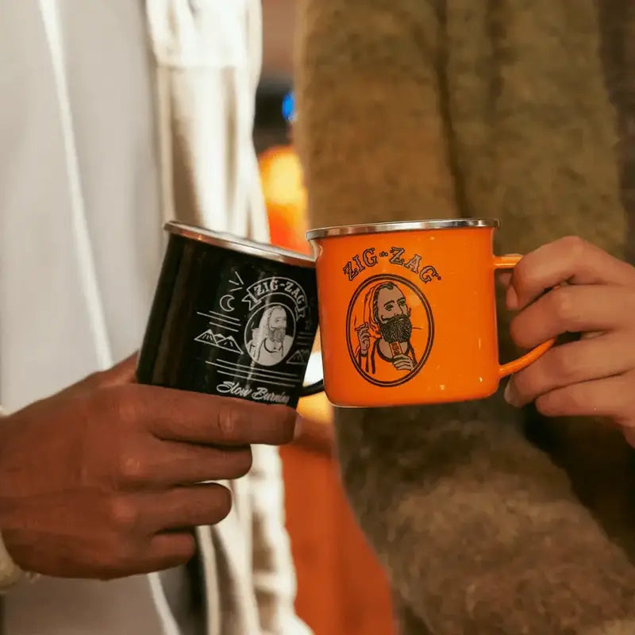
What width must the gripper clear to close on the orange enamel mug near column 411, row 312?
The true width of the orange enamel mug near column 411, row 312 is 9.3 cm.

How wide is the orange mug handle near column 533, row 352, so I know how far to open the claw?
The physical width of the orange mug handle near column 533, row 352 comes out to 2.9 cm.

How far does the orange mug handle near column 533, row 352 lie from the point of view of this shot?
Seen from the camera, the orange mug handle near column 533, row 352 lies at a depth of 56.2 cm.

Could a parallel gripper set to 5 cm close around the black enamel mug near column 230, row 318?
no

